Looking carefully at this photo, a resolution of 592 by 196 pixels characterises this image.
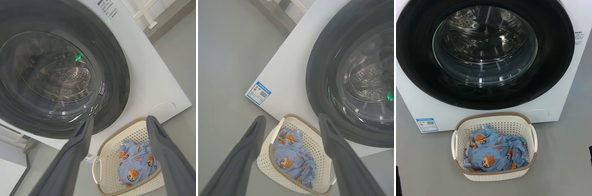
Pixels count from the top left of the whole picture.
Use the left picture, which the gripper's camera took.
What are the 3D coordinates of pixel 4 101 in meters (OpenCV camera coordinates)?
(-0.292, 0.010, 0.456)

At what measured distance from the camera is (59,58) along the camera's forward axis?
430 mm

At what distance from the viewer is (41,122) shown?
0.497 metres

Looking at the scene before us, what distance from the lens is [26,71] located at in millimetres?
461

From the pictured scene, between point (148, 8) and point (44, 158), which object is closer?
point (148, 8)

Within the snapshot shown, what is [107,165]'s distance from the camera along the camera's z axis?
0.543 metres

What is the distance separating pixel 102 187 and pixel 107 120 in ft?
0.755

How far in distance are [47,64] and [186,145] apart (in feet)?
1.768

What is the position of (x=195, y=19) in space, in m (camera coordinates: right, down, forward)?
(0.636, -0.520, 0.797)

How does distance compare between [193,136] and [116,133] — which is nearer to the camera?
[193,136]

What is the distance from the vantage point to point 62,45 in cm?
38.0

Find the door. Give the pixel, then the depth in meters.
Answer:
[110, 89], 0.391 meters

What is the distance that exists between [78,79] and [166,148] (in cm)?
43.2

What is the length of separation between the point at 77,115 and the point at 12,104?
0.210 m

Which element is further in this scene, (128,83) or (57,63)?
(57,63)

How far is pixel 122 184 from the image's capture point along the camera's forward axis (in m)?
0.515

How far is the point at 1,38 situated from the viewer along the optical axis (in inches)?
13.91

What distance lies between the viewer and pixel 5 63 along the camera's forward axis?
413mm
